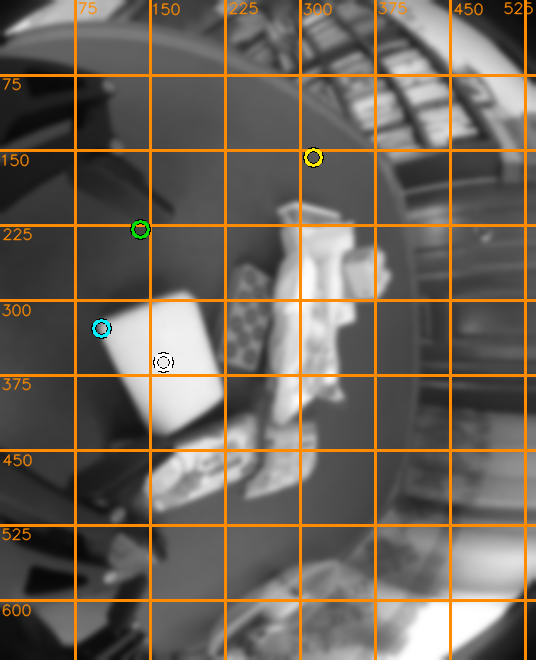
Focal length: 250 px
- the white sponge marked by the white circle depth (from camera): 10.7 cm
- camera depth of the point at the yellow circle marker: 22.2 cm
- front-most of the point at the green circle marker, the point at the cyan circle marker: the point at the cyan circle marker
